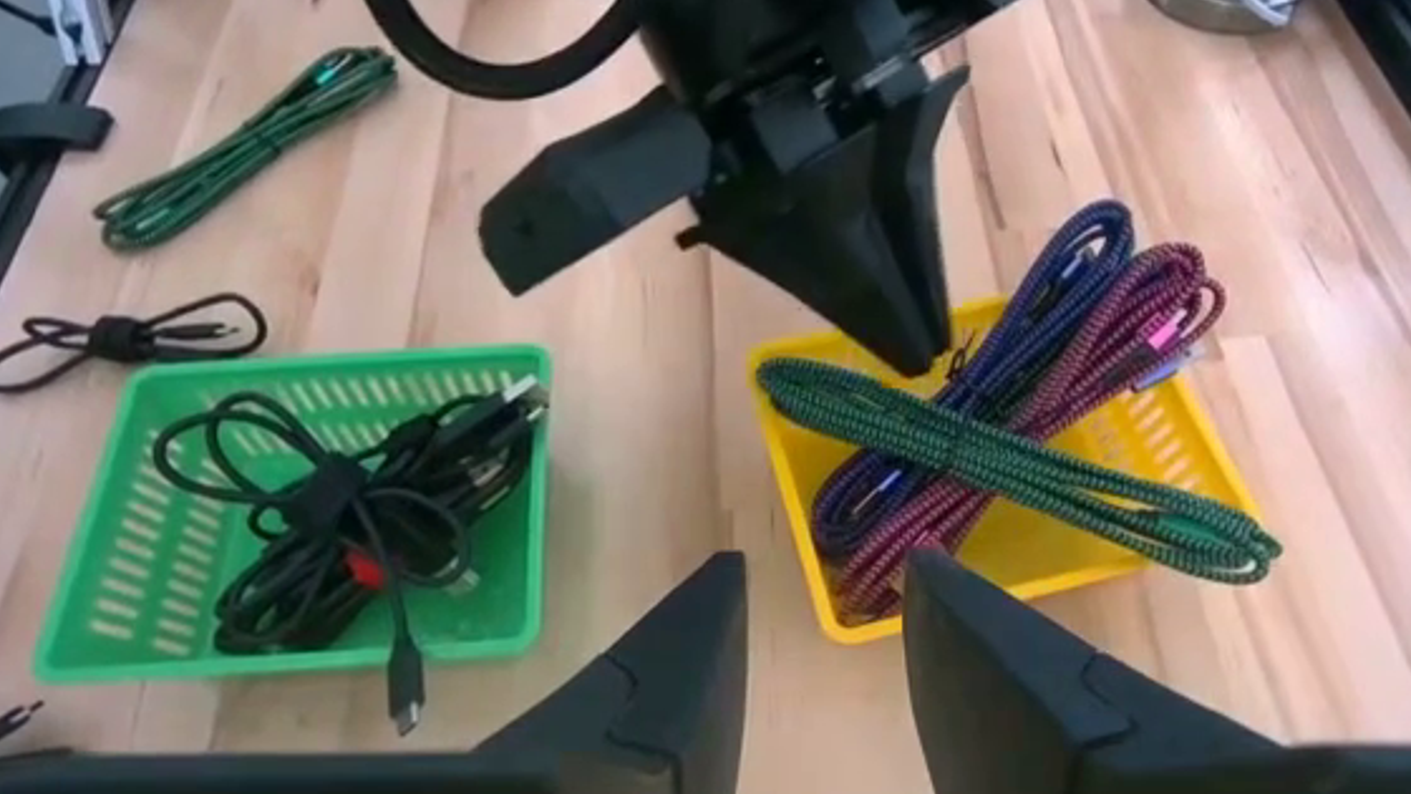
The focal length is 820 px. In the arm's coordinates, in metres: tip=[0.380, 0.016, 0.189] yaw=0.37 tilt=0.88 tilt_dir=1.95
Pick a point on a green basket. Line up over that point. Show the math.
Green basket: at (144, 530)
Where the gripper would land: (788, 786)
Gap right in the image: about -0.227 m
Gap up in the image: about 0.076 m
Image right, in the arm's axes = (cos(yaw), sin(yaw)) = (cos(0.37), sin(0.37)) = (0.932, 0.362)
Image up, in the arm's axes = (-sin(yaw), cos(yaw)) = (-0.362, 0.932)
Move = gap right * image right + gap up * image up = -0.227 * (0.932, 0.362) + 0.076 * (-0.362, 0.932) = (-0.239, -0.011) m
New position = tip + move = (0.380, 0.016) + (-0.239, -0.011) = (0.141, 0.005) m
Distance to move = sqrt((-0.239)^2 + (-0.011)^2) = 0.239 m
Already lined up (within 0.02 m)? 0.239 >= 0.02, so no
